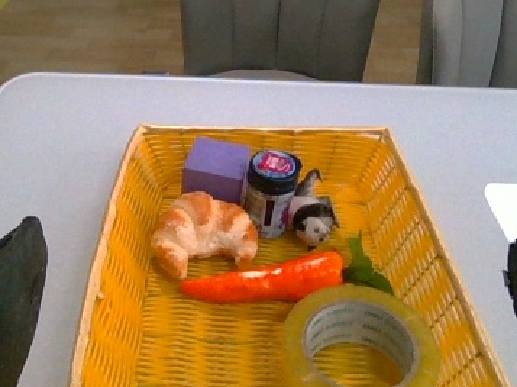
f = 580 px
Q1. I need the offset from my fingertips to the yellow tray at pixel (177, 380) along my own left/right, up/down and forward/back axes.
A1. You'd move 40 mm to the left, 318 mm down and 203 mm forward.

